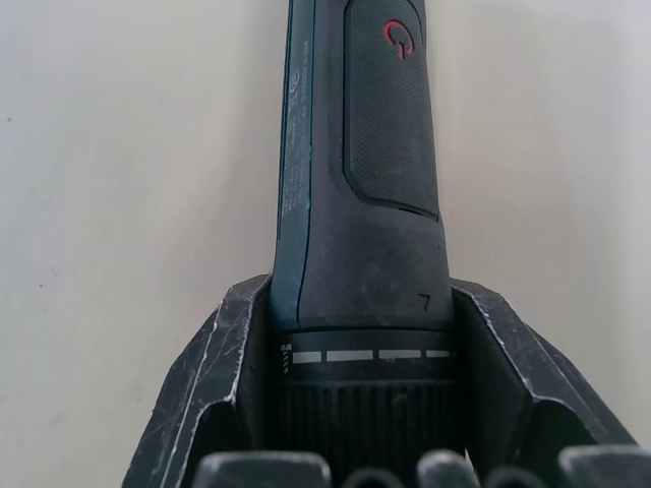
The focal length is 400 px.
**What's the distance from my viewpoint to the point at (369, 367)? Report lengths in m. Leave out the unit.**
0.070

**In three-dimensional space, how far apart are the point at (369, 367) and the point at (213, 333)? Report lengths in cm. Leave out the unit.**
2.8

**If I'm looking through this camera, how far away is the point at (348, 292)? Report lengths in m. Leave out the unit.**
0.073

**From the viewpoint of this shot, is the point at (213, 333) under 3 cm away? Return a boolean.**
False

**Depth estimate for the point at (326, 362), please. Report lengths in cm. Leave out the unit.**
7.1

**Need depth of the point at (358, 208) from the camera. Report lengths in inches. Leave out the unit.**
3.1

